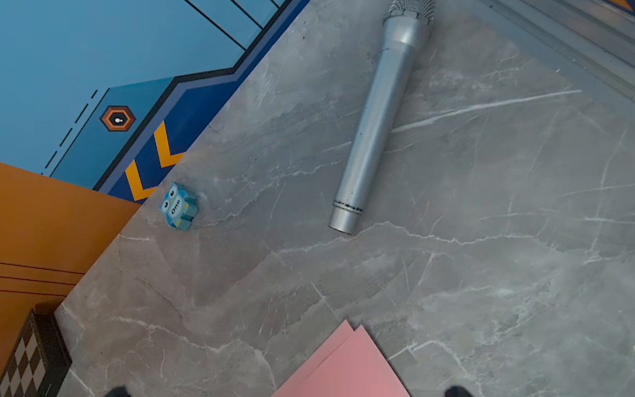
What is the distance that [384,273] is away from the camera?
0.355 meters

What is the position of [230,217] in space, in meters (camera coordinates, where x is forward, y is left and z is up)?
(0.493, 0.120, -0.024)

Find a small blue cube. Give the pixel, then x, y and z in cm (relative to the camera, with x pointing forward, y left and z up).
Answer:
(178, 207), at (53.1, 20.8, -1.3)

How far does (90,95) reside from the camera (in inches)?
18.88

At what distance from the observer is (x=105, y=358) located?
1.880 ft

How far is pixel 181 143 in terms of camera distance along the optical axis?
0.604 metres

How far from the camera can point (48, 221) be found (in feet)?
1.912

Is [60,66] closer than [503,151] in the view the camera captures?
No

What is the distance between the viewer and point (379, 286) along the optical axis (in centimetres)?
35.5

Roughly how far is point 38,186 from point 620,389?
692 mm

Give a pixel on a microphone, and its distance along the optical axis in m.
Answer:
(382,114), 0.371 m

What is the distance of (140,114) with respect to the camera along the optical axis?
53.3cm

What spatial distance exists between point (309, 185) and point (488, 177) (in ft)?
0.613

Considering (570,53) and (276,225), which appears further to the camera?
(276,225)

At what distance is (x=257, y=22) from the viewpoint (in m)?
0.525

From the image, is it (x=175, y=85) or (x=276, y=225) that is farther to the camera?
(x=175, y=85)

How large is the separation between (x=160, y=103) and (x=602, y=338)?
0.551 meters

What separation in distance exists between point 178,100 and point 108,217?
0.825 feet

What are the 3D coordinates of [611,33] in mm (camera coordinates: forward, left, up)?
(338, -249, 132)
